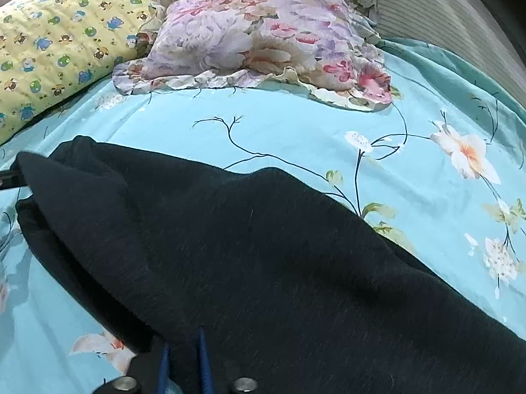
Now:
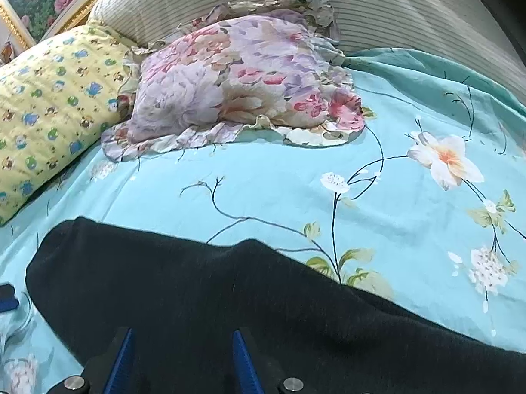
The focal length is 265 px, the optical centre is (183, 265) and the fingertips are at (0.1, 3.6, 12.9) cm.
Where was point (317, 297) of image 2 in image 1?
[344, 237]
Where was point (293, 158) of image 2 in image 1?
[317, 112]
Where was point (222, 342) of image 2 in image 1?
[232, 272]
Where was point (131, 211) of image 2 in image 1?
[138, 137]
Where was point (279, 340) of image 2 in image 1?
[299, 277]
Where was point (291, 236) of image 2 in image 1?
[313, 178]
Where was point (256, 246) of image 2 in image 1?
[279, 174]
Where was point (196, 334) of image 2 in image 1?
[203, 260]
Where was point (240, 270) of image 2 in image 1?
[259, 198]
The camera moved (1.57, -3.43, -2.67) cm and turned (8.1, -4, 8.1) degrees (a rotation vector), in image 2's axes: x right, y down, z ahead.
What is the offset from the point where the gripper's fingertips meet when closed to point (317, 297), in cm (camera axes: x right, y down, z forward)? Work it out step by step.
Match in image 1: (344, 237)
Lens distortion: too large to triangulate
Depth ≈ 16.9 cm
Right of the camera ≈ 9.5 cm
Down from the camera ≈ 2.3 cm
From the fingertips = (right, down, depth) - fingertips = (9.5, 2.3, 16.9) - (0.1, 3.6, 12.9) = (9.4, -1.3, 4.0) cm
Would the fingertips close on that exact spot? no
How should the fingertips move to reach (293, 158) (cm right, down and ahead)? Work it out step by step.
Match in image 1: (317, 112)
Lens distortion: too large to triangulate
Depth ≈ 27.5 cm
Right of the camera ≈ 13.1 cm
Down from the camera ≈ -12.6 cm
From the fingertips = (right, down, depth) - fingertips = (13.1, -12.6, 27.5) - (0.1, 3.6, 12.9) = (13.0, -16.2, 14.6) cm
Would the fingertips close on that exact spot? no
